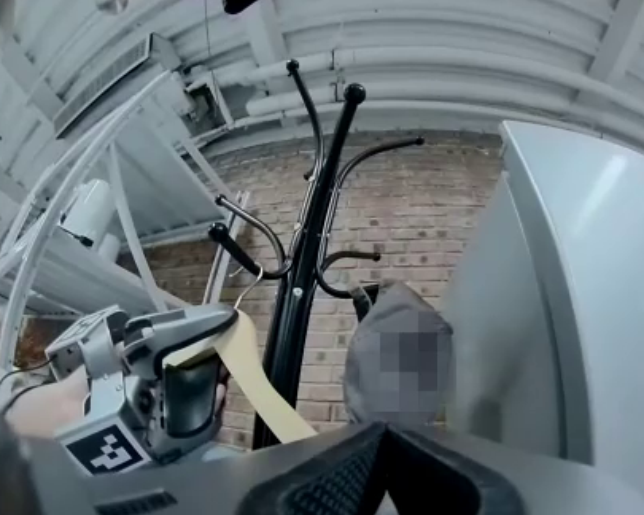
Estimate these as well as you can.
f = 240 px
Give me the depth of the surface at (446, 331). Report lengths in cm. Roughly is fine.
Depth: 21cm.
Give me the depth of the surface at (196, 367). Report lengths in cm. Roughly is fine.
Depth: 21cm.
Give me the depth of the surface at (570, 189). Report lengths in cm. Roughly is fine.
Depth: 17cm.
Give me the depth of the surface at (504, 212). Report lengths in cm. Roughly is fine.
Depth: 26cm.
